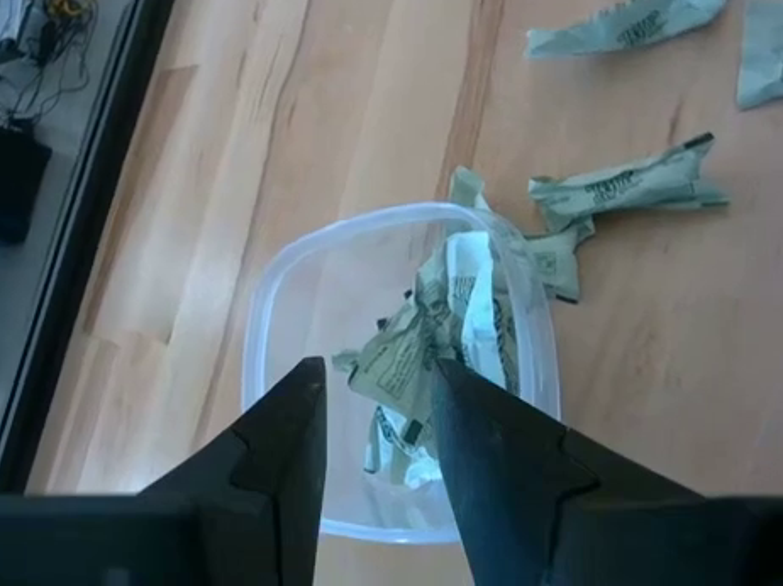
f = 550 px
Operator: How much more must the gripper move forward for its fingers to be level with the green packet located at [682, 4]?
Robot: 8.5 cm from the fingertips.
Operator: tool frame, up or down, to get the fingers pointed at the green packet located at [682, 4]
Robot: Go up.
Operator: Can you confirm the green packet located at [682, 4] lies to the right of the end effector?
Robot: yes
